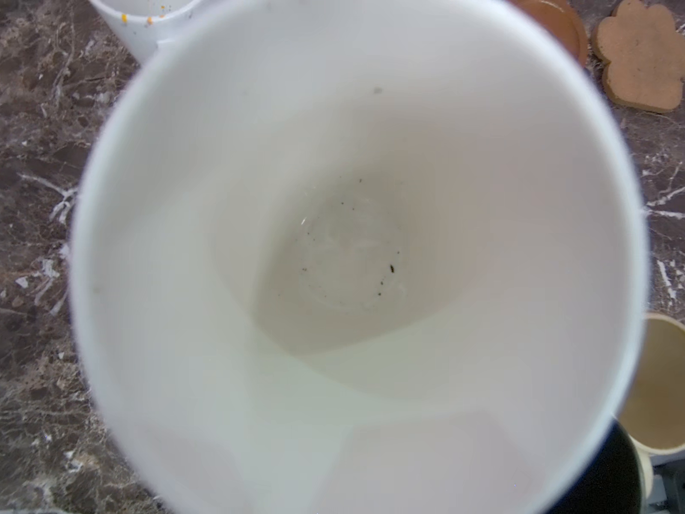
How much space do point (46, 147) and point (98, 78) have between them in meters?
0.076

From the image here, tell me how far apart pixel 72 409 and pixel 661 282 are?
568mm

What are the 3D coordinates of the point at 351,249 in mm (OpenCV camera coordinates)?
(4, -3, 137)

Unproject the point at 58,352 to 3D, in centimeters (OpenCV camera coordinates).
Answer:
(-24.1, 7.6, 24.3)

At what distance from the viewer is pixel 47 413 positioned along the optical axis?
23.8 cm

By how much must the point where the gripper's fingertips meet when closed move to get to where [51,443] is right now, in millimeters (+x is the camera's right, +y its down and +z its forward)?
(-239, 93, 142)

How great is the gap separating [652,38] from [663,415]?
1.224 ft

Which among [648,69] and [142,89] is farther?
[648,69]

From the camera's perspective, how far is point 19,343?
0.241m

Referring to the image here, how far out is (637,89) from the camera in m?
0.313

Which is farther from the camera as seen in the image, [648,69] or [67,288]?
[648,69]

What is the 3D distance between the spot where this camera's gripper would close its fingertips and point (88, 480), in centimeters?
27.8

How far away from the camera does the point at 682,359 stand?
202 millimetres

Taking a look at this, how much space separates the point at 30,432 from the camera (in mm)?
235

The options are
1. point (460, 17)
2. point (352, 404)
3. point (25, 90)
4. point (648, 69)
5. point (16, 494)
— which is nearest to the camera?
point (460, 17)

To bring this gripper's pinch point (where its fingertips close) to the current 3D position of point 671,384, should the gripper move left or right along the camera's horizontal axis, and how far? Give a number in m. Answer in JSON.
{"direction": "right", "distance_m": 0.240}

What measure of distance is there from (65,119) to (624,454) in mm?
491

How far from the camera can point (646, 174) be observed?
1.019ft

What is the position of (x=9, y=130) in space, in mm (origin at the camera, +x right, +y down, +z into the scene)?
(-301, -107, 259)

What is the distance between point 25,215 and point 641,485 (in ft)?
1.600

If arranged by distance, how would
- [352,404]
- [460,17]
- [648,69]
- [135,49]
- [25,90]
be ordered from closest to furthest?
[460,17]
[352,404]
[135,49]
[25,90]
[648,69]

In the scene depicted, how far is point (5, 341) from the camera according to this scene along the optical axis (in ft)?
0.789

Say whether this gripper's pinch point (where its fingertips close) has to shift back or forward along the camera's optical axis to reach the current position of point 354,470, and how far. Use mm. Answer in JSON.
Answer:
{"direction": "back", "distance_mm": 35}

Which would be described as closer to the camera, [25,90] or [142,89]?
[142,89]

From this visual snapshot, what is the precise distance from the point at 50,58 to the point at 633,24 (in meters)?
0.607

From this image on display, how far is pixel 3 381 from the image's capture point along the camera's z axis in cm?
23.7

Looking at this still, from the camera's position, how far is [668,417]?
20.3cm
